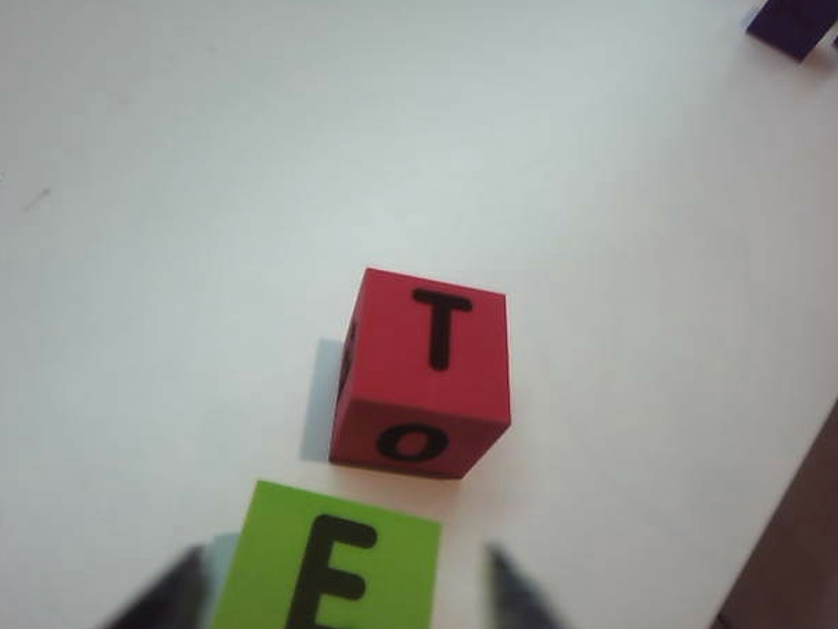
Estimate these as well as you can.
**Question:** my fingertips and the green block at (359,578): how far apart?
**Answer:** approximately 6.7 cm

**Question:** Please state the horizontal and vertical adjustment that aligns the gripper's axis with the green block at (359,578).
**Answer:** left 0.3 cm, down 5.3 cm

